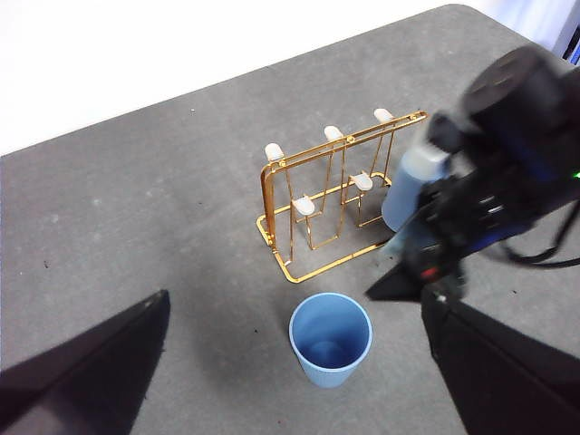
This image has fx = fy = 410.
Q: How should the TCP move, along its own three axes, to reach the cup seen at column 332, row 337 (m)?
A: Right by 0.043 m, down by 0.240 m, forward by 0.303 m.
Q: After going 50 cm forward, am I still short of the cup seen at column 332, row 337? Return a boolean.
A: False
